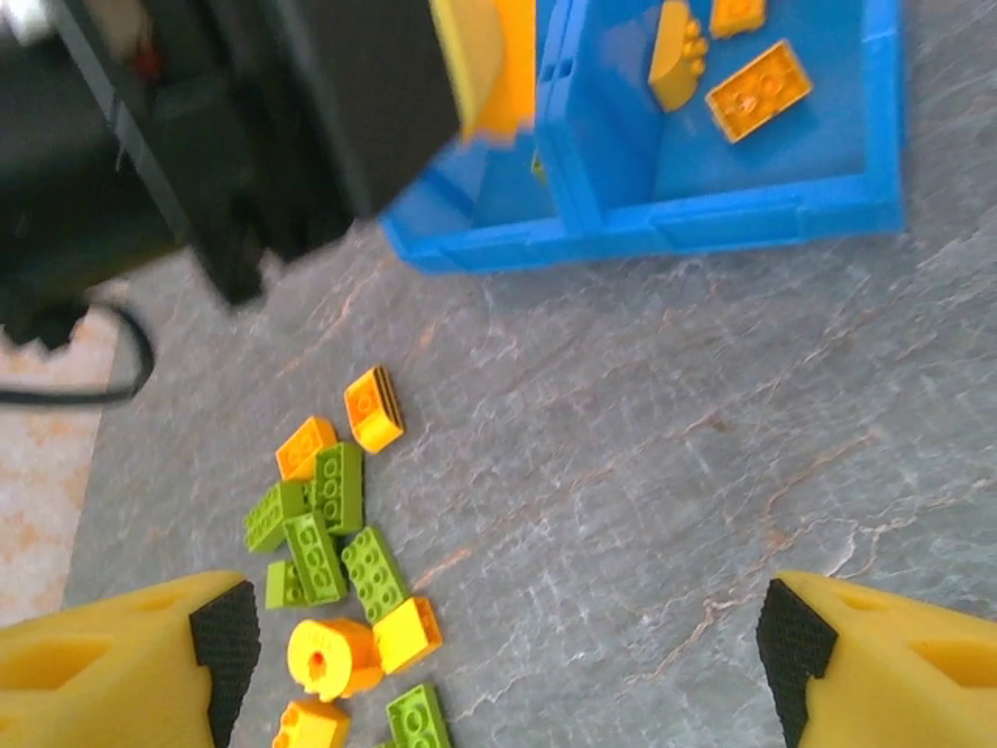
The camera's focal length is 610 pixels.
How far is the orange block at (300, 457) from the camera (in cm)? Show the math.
Real size ≈ 5.7 cm
Edges: (282, 477), (331, 425)
Size in the image = √((331 − 282)² + (477 − 425)²) = 71 px
Distance = focal length × real size / size in the image = 610 × 5.7 / 71 = 49.0 cm
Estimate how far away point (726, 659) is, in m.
0.289
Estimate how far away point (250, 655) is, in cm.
9.2
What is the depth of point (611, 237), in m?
0.344
